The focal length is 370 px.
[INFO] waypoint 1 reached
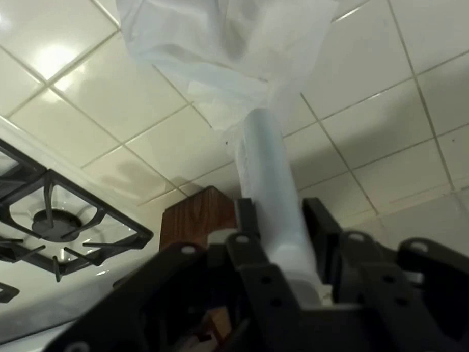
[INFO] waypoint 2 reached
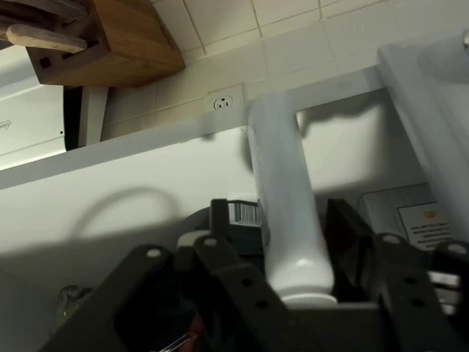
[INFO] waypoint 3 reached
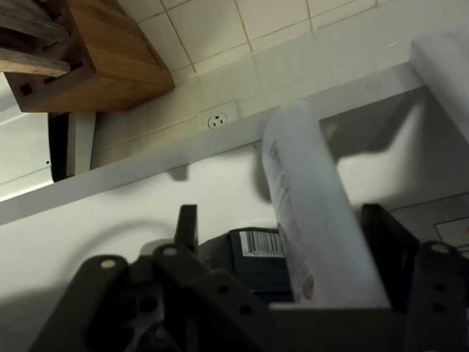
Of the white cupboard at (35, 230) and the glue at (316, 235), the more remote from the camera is the white cupboard.
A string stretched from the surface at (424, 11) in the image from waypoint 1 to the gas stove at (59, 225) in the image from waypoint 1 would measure 23.2 inches.
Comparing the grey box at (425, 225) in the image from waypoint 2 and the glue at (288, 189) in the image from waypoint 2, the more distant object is the grey box.
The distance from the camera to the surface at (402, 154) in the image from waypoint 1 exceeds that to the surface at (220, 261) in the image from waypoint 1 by 16.0 inches.
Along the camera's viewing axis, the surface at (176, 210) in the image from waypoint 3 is 8.6 inches out.
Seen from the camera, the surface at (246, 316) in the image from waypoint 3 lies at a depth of 3.3 inches.
